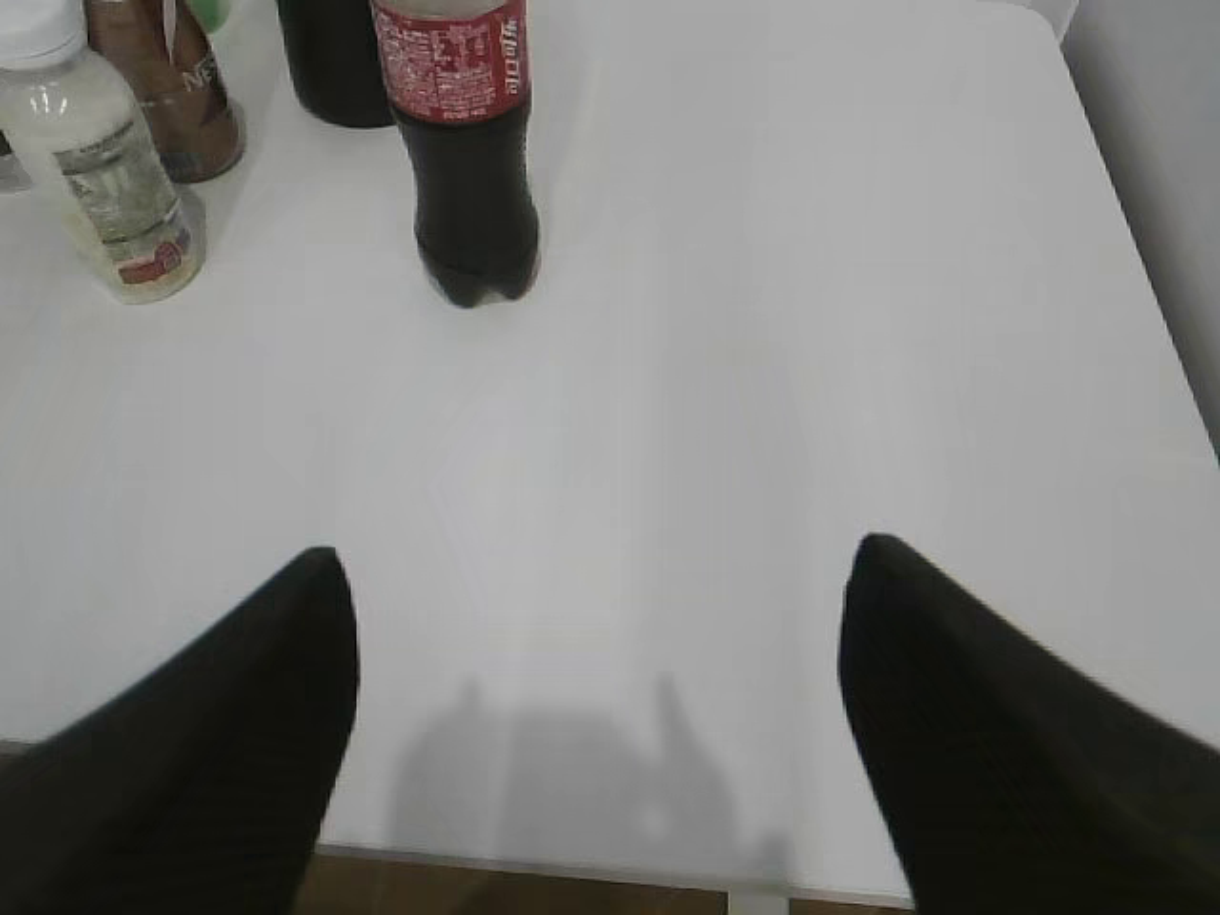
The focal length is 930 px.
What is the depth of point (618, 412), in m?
0.42
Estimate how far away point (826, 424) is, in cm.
42.2
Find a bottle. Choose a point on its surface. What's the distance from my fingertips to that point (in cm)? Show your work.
Where the fingertips would meet: at (605, 619), depth ≈ 12.1 cm
Bottle: at (73, 124), depth ≈ 37.2 cm
Ahead = object depth − fingertip depth = 37.2 − 12.1 = 25.1 cm
Right of the fingertips ≈ -21.2 cm
Down from the fingertips ≈ -14.3 cm
Total distance = √(ahead² + right² + down²) = √(25.1² + (-21.2)² + (-14.3)²) = 35.8 cm
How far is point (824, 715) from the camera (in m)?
0.35
